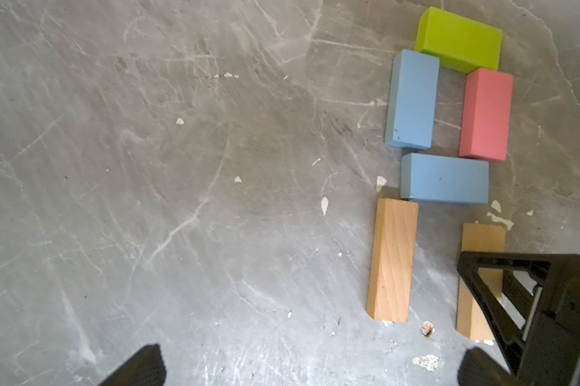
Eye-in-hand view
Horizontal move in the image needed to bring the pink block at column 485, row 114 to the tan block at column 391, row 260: left.
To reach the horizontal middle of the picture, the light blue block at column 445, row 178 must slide left.
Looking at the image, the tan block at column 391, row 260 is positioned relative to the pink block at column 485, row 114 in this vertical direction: down.
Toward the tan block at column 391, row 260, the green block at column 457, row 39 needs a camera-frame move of 5.1 centimetres to the left, 14.4 centimetres down and 1.4 centimetres back.
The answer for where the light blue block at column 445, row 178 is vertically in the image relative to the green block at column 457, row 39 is down.
